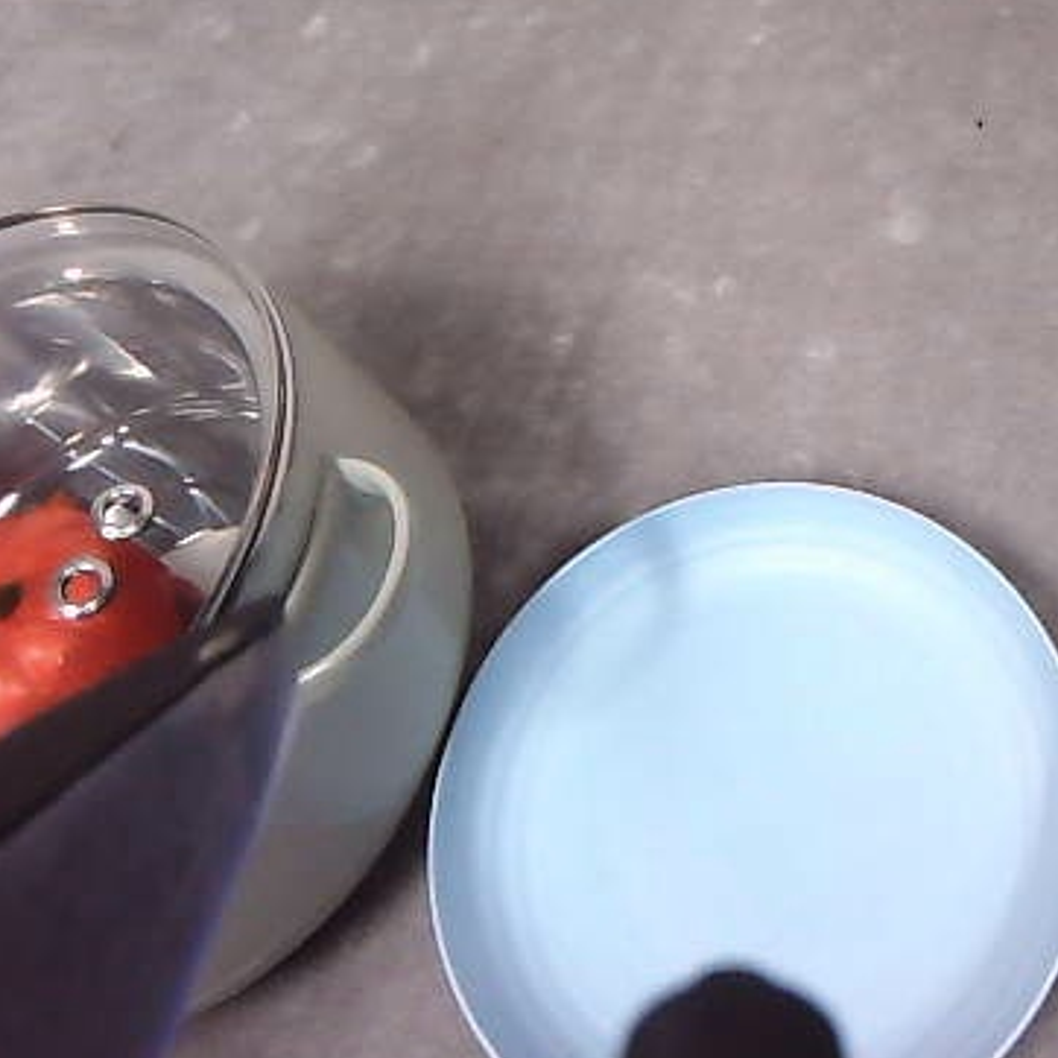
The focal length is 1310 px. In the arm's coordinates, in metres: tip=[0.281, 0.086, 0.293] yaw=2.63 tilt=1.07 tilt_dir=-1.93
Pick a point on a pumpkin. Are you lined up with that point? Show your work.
Pumpkin: pixel (27, 621)
Going straight down, the gripper lands: below the image
Error right in the image ≈ -0.256 m
Error up in the image ≈ 0.125 m
Image right, in the arm's axes = (cos(yaw), sin(yaw)) = (cos(2.63), sin(2.63)) = (-0.872, 0.490)
Image up, in the arm's axes = (-sin(yaw), cos(yaw)) = (-0.490, -0.872)
Move = error right * image right + error up * image up = -0.256 * (-0.872, 0.490) + 0.125 * (-0.490, -0.872) = (0.162, -0.234) m
Goal = tip + move = (0.281, 0.086) + (0.162, -0.234) = (0.443, -0.148) m
Length of the move = sqrt(0.162^2 + (-0.234)^2) = 0.285 m
Lined up (within 0.02 m)? 0.285 >= 0.02, so no
